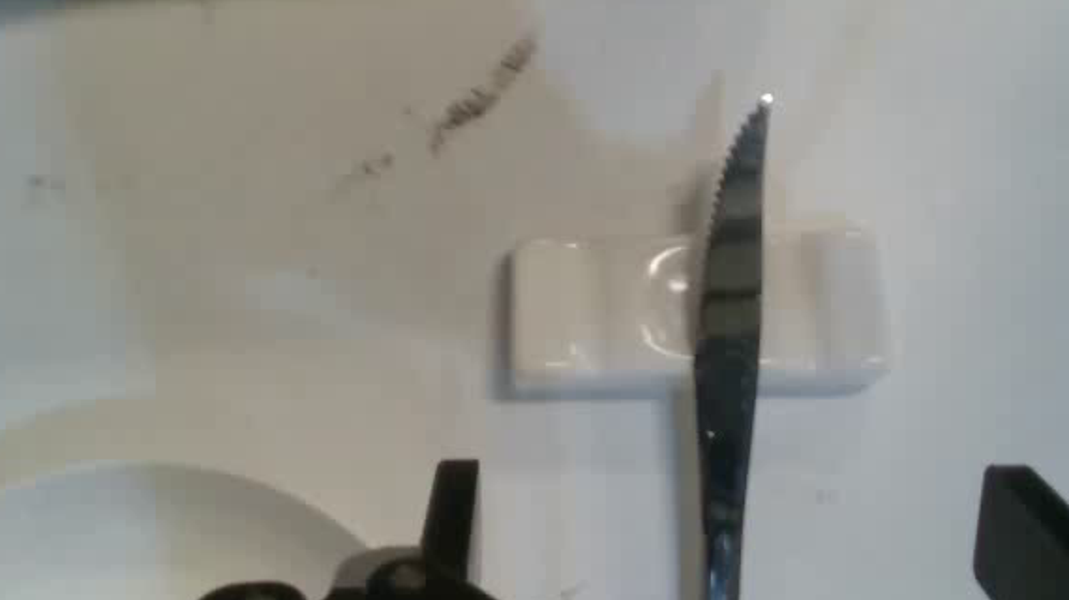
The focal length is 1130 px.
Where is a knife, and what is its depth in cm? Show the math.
Position in the image: (730, 385)
Opposite edges: (694, 384), (757, 387)
Apparent size = √((757 - 694)² + (387 - 384)²) = 63 px
Actual size ≈ 1.6 cm
Depth = focal length × actual size / apparent size = 1130 × 1.6 / 63 = 28.7 cm
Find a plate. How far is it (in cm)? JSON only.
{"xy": [87, 591], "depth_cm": 28.9}
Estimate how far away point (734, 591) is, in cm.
28.7
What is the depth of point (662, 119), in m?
0.318
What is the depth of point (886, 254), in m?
0.311
